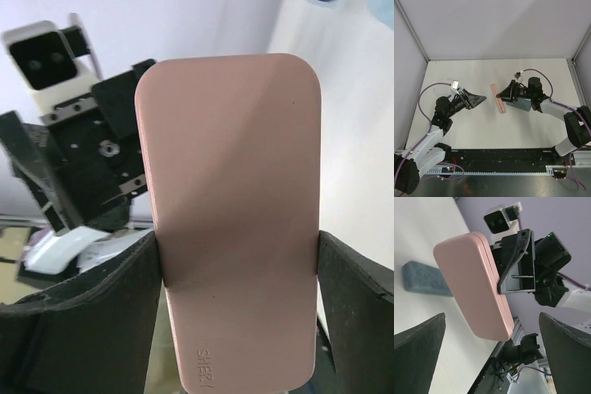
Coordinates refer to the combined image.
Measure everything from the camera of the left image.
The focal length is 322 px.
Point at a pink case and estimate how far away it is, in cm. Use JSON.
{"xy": [232, 213], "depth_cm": 12.6}
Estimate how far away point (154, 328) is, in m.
0.115
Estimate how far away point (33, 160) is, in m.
0.231
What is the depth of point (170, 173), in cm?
12.1
